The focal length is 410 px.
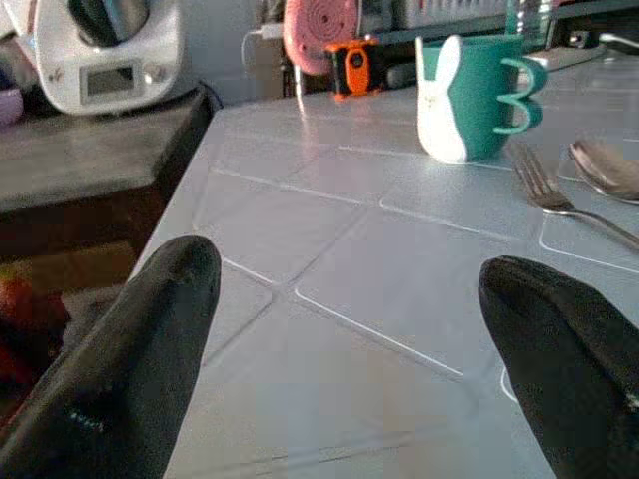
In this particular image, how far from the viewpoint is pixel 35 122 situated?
0.853m

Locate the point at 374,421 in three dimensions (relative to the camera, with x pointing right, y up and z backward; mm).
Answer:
(18, -65, -140)

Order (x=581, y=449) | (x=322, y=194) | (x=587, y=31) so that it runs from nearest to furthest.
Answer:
(x=581, y=449)
(x=322, y=194)
(x=587, y=31)

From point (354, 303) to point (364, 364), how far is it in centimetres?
4.0

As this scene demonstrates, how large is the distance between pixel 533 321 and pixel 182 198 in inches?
13.07

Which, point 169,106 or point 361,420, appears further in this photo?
point 169,106

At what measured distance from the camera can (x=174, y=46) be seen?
2.514ft

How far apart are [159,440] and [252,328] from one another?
0.123 m

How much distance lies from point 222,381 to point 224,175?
272 mm

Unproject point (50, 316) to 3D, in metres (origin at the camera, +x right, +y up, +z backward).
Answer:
(-0.716, -0.211, -1.050)

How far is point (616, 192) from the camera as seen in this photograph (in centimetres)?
25.1

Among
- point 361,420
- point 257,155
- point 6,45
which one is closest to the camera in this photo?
point 361,420

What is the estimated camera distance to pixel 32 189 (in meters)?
0.448

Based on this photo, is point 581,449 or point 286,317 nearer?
point 581,449

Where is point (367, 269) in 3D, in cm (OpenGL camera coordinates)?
(2.5, -1.8, -22.3)

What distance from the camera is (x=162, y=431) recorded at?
0.069 meters

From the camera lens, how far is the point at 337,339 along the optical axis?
17.8 centimetres

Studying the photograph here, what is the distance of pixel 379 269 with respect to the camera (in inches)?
8.72

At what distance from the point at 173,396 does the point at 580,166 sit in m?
0.297

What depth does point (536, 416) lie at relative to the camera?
0.253 feet

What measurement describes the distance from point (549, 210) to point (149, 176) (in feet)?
1.313

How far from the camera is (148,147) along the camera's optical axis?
0.538 m

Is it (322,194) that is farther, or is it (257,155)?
(257,155)
